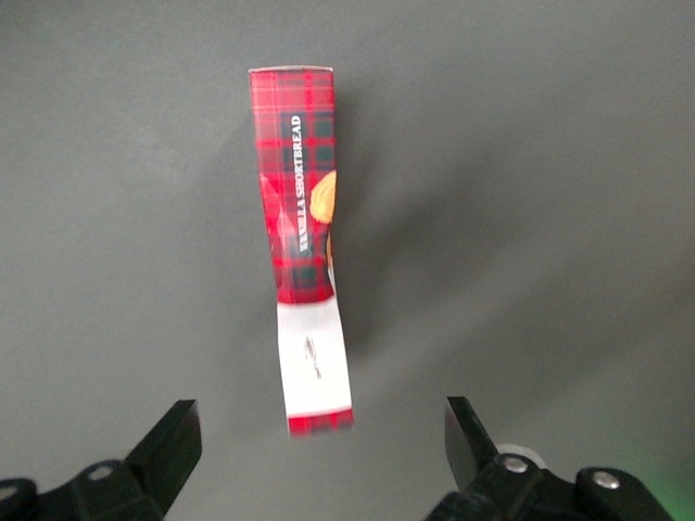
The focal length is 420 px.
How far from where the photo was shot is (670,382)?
1.391 ft

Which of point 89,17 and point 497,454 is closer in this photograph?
point 497,454

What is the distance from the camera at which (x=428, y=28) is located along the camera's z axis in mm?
299

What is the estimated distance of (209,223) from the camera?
316mm

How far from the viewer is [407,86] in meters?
0.31

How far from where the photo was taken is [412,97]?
311 millimetres

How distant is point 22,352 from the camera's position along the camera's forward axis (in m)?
0.32

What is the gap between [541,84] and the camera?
32.1cm

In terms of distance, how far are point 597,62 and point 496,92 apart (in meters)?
0.08

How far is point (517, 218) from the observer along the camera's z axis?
35.0 centimetres

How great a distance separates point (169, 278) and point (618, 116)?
1.241 ft

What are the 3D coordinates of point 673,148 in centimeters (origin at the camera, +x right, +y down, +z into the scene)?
(27.1, -9.9, 35.1)

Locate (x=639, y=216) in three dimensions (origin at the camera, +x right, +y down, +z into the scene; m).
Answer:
(0.252, -0.043, 0.365)

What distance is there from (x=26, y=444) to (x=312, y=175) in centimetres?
33.9

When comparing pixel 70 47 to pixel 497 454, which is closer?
pixel 497 454

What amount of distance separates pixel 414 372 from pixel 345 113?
0.23 meters

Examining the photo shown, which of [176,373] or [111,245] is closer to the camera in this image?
[111,245]

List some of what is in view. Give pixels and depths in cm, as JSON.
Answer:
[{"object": "plaid box", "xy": [306, 245], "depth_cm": 22.9}]
